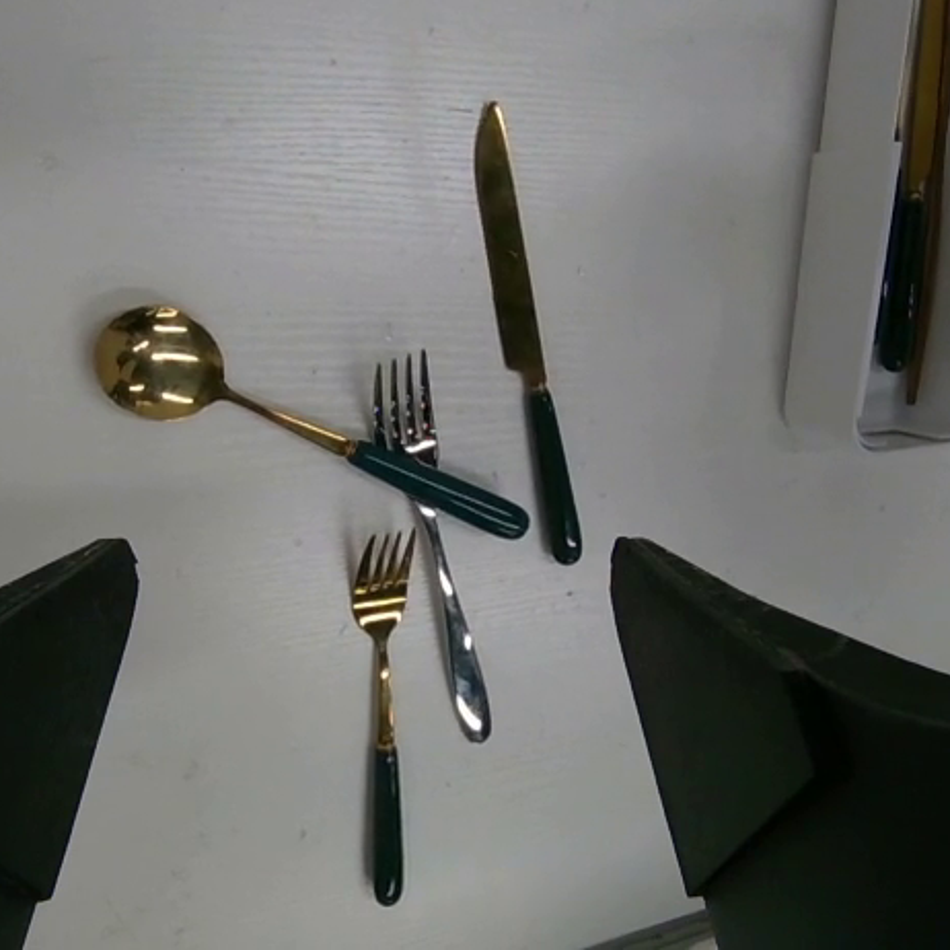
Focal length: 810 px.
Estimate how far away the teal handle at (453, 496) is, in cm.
34.4
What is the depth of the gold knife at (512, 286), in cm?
33.8
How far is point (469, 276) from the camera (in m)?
0.32
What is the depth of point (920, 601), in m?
0.47
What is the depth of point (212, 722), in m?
0.33
